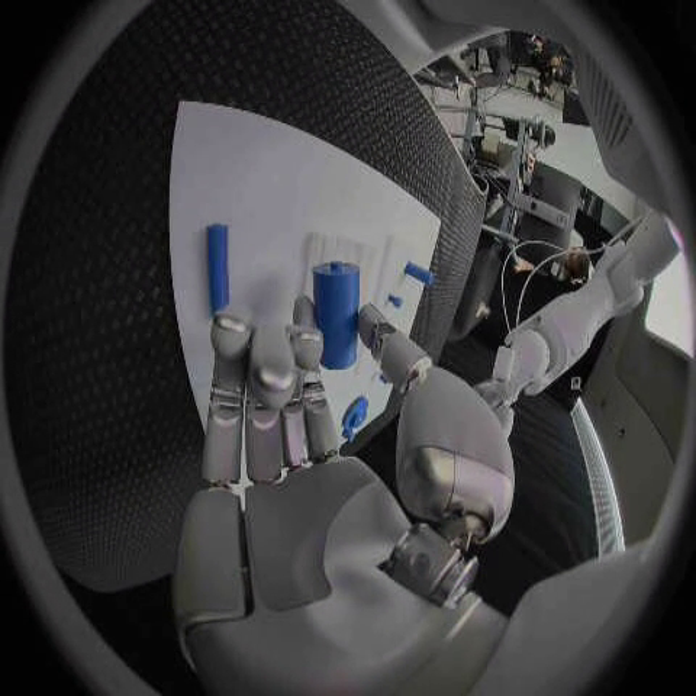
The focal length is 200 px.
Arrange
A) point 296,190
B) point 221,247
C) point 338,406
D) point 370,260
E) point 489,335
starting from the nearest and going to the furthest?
point 221,247, point 296,190, point 370,260, point 338,406, point 489,335

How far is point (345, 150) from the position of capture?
144 mm

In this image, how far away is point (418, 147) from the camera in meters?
0.20

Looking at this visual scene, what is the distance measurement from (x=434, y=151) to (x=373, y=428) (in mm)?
494

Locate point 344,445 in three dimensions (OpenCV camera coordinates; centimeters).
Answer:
(0.0, 17.0, 39.2)

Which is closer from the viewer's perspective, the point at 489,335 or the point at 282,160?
the point at 282,160

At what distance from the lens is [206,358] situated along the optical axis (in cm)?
13.5

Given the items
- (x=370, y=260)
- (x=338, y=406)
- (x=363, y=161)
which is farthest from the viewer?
(x=338, y=406)

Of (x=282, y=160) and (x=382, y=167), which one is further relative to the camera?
(x=382, y=167)

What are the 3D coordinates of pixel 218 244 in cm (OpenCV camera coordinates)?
(-7.6, -4.9, 9.7)

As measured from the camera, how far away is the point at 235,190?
0.339 feet

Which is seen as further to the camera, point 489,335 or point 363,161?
point 489,335

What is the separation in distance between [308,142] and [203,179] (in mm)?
82

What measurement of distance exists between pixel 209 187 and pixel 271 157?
4.7 centimetres

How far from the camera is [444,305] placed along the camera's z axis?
20.49 inches

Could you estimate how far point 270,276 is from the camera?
0.489ft

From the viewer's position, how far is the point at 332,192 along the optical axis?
15.4 cm

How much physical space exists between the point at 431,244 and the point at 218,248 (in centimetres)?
33.1

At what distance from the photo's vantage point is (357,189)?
0.17m

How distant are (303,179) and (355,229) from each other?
74mm

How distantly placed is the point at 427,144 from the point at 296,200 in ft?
0.73

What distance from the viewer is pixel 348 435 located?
35.6 centimetres

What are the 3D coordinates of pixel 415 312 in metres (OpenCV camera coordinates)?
(0.142, -0.053, 0.370)
